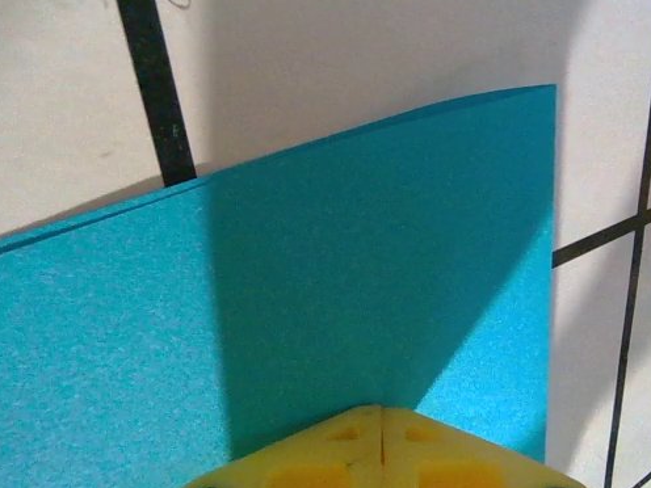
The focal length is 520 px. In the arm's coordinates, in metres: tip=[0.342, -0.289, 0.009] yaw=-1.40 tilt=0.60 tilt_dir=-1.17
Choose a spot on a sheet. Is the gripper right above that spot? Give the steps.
Sheet: at (344, 307)
Spot straight below the gripper: (374, 432)
Offset right in the picture ≈ -0.007 m
Offset up in the picture ≈ 0.028 m
Picture right, in the arm's axes = (cos(yaw), sin(yaw)) = (cos(-1.40), sin(-1.40)) = (0.170, -0.985)
Picture up, in the arm's axes = (-sin(yaw), cos(yaw)) = (0.985, 0.170)
Move = offset right * picture right + offset up * picture up = -0.007 * (0.170, -0.985) + 0.028 * (0.985, 0.170) = (0.026, 0.012) m
Goal = tip + move = (0.342, -0.289) + (0.026, 0.012) = (0.368, -0.277) m
Length of the move = sqrt(0.026^2 + 0.012^2) = 0.029 m
Lined up (within 0.02 m)? 0.029 >= 0.02, so no
